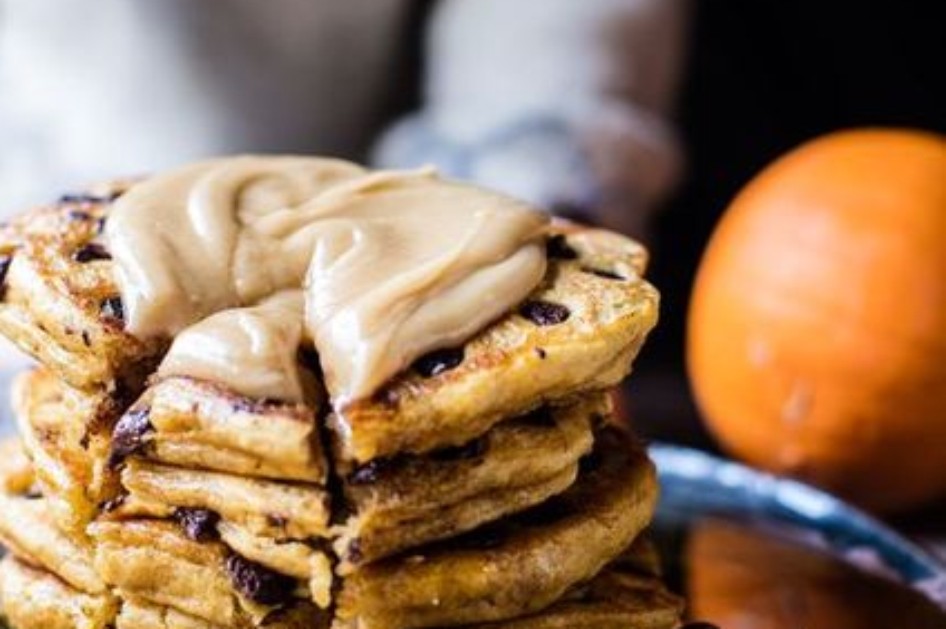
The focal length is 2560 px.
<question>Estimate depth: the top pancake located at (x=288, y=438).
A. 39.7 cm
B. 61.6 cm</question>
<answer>A. 39.7 cm</answer>
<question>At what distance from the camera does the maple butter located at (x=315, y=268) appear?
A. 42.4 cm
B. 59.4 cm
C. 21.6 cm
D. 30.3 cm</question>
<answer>A. 42.4 cm</answer>
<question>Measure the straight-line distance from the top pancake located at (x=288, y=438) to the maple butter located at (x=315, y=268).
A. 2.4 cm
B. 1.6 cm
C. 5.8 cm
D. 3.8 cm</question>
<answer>D. 3.8 cm</answer>
